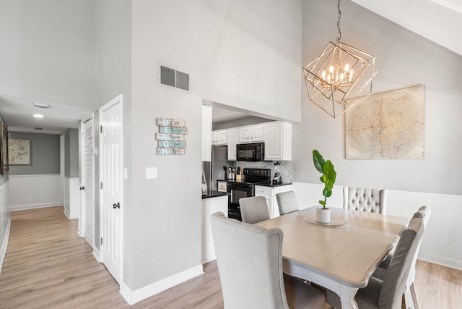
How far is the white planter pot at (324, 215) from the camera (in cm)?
215.2
